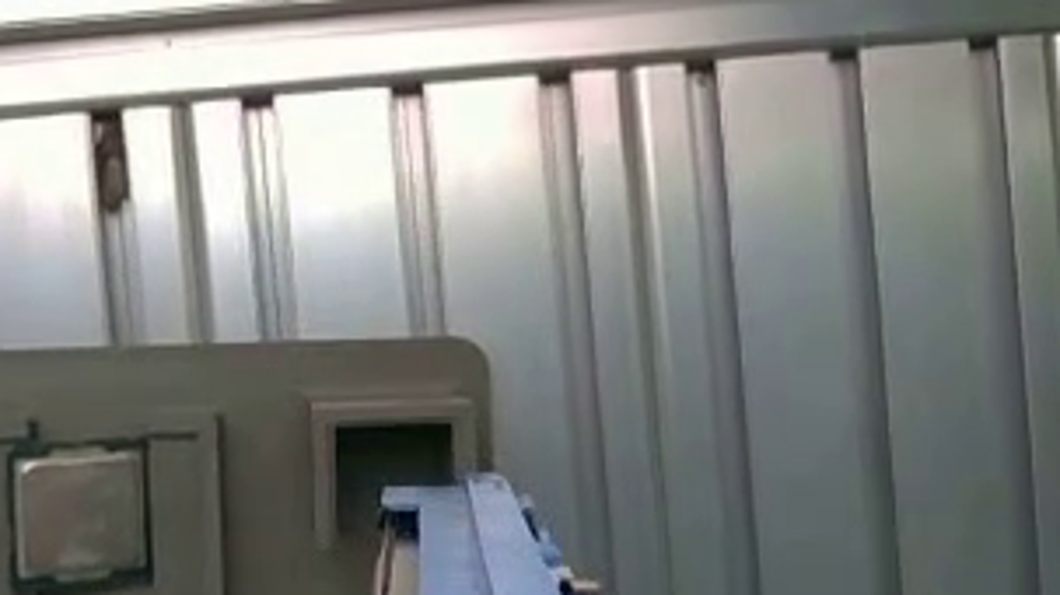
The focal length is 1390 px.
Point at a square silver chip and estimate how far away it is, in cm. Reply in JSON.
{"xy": [82, 502], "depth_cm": 35.0}
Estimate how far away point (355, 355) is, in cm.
36.1
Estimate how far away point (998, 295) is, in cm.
38.0
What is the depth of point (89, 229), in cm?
36.5
